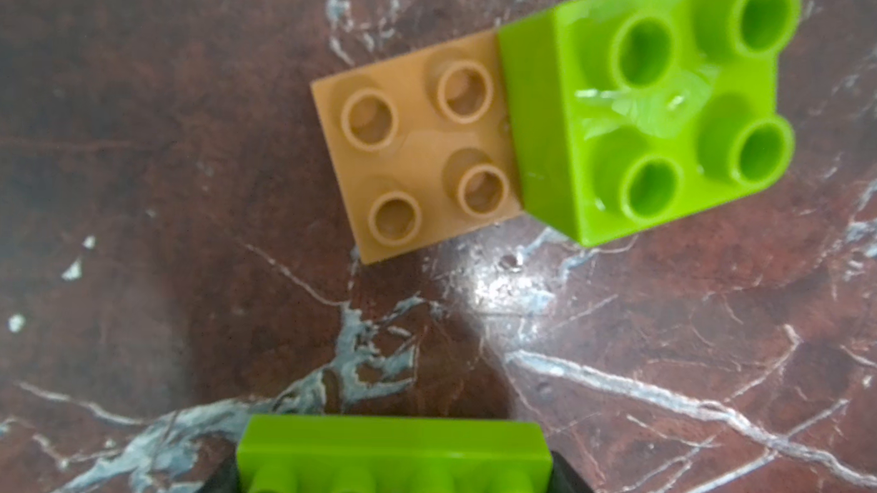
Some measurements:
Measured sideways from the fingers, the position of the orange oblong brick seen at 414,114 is 0.004 m right.
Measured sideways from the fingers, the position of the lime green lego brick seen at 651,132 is 0.036 m right.
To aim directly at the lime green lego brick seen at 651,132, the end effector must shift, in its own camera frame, up.
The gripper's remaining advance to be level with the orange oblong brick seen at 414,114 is 0.010 m.
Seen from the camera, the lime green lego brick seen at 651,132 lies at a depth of 0.058 m.
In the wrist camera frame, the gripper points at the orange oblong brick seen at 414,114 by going up.
